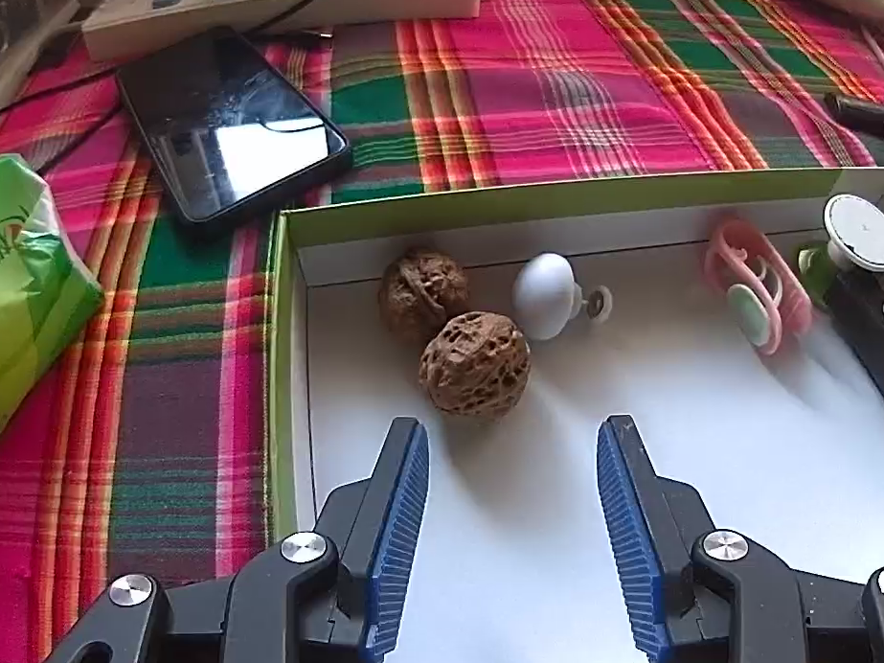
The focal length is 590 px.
The pink clip at pixel (742, 265) or the tray at pixel (513, 651): which one is nearer the camera?
The nearer one is the tray.

The walnut at pixel (476, 365) or the phone at pixel (237, 144): which one is nearer the camera?
The nearer one is the walnut.

Quick check: width of the walnut at pixel (476, 365)?
Close to 28 millimetres.

